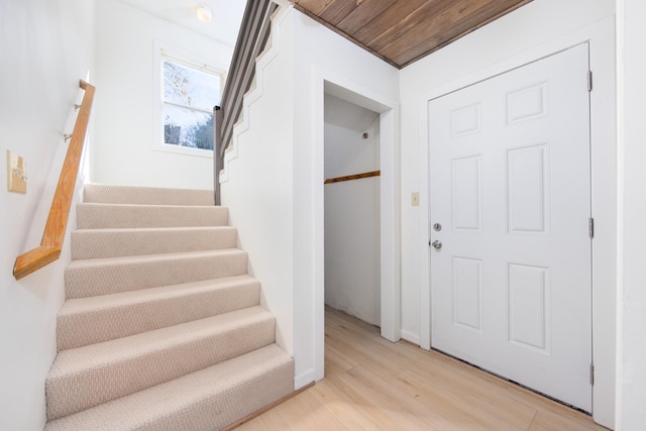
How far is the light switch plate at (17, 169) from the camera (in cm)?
82.3
